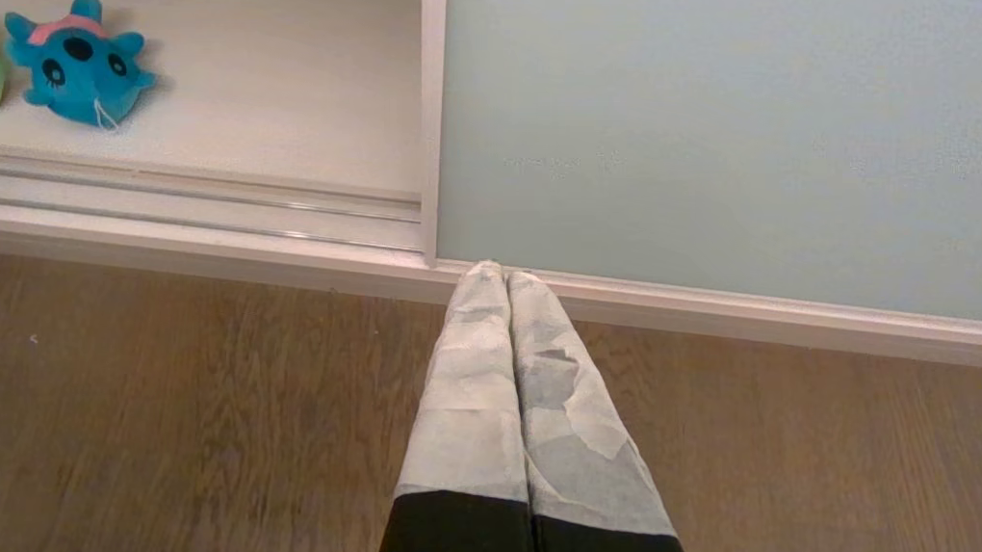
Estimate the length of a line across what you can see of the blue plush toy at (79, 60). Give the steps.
True size ≈ 14.3 cm
Endpoints: (68, 15), (95, 124)
Size in pixels = √((95 - 68)² + (124 - 15)²) = 112 px
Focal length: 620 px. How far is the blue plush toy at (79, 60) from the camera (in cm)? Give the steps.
Distance from the camera = focal length × true size / size in pixels = 620 × 14.3 / 112 = 79.2 cm
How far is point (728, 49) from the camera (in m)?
0.43
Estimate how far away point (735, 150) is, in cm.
52.0
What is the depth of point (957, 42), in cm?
42.4
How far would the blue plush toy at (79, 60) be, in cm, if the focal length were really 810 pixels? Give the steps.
Distance from the camera = focal length × true size / size in pixels = 810 × 14.3 / 112 = 103.4 cm
